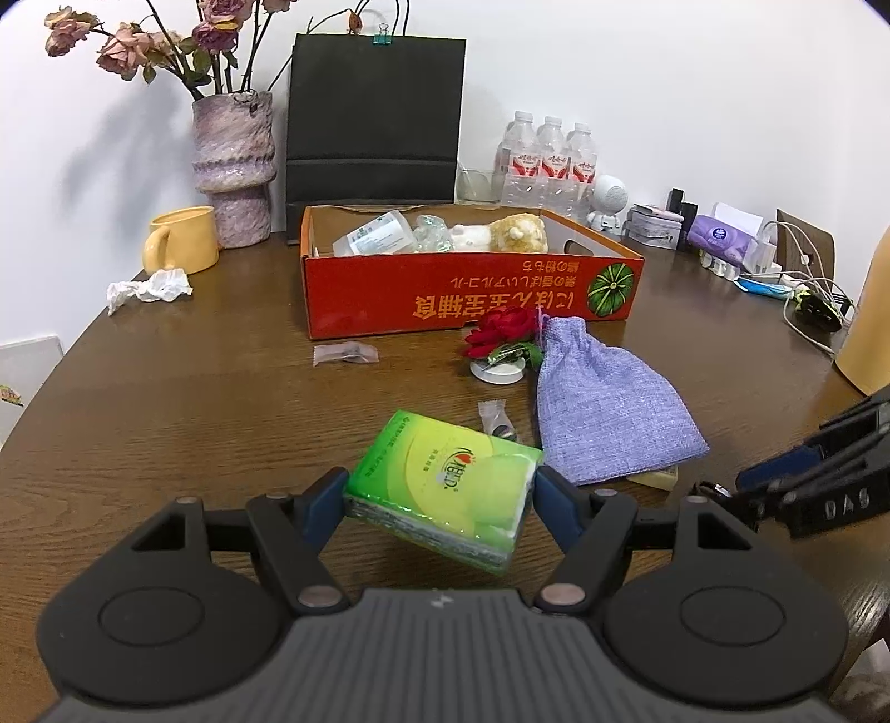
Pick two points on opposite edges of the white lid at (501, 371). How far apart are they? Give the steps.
Actual span ~ 3.8 cm
Edge pixels: (472, 374), (524, 370)
Span in pixels = sqrt((524 - 472)**2 + (374 - 370)**2) = 52 px
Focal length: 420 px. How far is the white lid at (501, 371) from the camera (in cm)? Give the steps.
Distance from the camera = focal length * actual span / span in pixels = 420 * 3.8 / 52 = 30.7 cm
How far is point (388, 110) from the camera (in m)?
0.510
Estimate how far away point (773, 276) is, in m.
0.715
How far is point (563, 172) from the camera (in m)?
0.685
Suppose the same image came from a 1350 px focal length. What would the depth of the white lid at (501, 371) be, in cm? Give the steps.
Distance from the camera = focal length * actual span / span in pixels = 1350 * 3.8 / 52 = 98.7 cm
